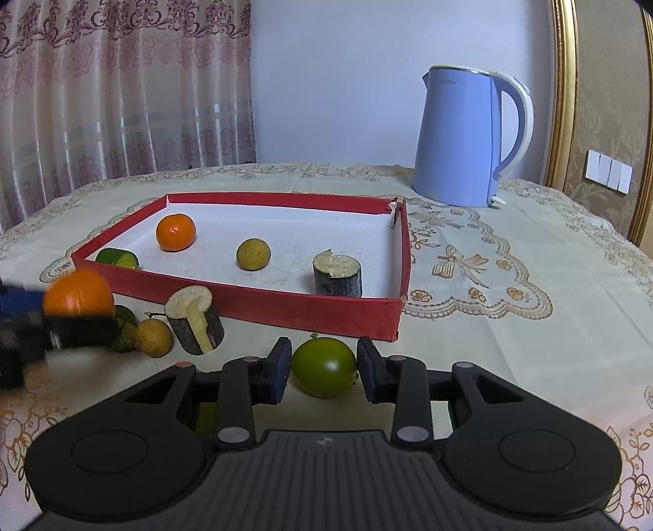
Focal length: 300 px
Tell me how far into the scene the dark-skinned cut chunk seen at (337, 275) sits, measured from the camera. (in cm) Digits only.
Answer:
21.2
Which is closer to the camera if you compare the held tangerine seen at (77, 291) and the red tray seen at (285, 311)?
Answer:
held tangerine
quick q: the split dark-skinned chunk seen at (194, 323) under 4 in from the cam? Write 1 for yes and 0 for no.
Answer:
0
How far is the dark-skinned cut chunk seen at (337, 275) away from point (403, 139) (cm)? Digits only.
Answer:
100.7
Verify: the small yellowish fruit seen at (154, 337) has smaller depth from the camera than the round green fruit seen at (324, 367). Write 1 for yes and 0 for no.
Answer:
0
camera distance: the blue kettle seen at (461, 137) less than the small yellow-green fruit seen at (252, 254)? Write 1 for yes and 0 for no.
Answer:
0
